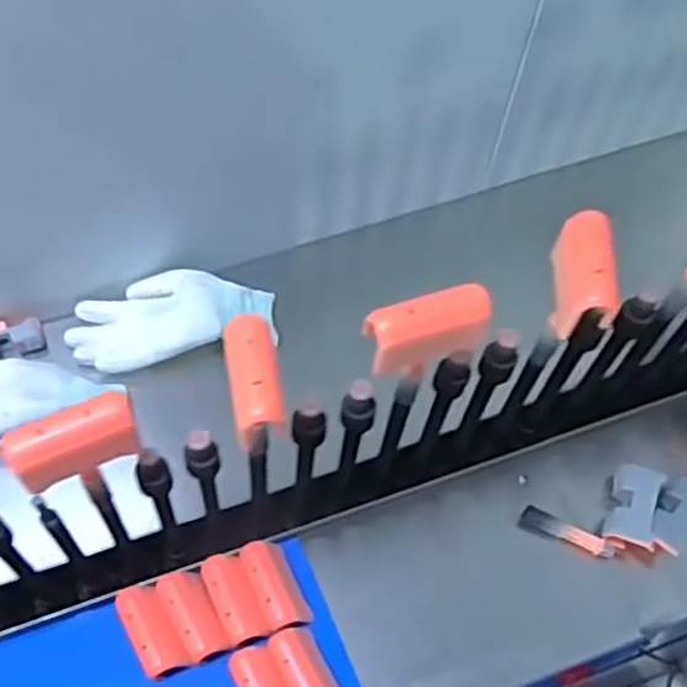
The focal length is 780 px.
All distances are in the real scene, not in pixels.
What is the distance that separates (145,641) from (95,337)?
32.9 cm

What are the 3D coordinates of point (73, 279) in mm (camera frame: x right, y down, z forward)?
(-281, -63, 814)

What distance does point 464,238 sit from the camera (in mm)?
981

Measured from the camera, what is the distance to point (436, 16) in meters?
0.76

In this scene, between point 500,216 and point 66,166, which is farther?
point 500,216

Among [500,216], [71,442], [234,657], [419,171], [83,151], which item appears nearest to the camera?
[71,442]

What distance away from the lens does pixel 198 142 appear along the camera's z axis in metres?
0.79

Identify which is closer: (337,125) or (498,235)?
(337,125)

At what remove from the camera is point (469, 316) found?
508 mm

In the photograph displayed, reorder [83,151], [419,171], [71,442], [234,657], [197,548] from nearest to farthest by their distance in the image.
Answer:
[71,442] < [234,657] < [197,548] < [83,151] < [419,171]

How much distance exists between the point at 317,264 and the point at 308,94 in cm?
18.9

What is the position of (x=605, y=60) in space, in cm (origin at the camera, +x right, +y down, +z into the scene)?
(25.5, -26.8, 87.6)

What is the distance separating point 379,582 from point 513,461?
18.8cm

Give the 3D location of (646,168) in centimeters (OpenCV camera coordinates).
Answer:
(38.6, -21.1, 111.8)

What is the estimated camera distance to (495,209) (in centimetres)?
98.0

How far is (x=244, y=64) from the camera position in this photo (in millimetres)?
761

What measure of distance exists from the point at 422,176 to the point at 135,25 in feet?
1.05

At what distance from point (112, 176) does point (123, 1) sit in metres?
0.15

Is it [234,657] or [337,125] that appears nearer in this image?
[234,657]

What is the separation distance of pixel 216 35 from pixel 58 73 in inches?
5.66

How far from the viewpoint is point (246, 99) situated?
778 millimetres

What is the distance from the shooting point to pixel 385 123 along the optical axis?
2.672 ft

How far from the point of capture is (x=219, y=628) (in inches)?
23.52
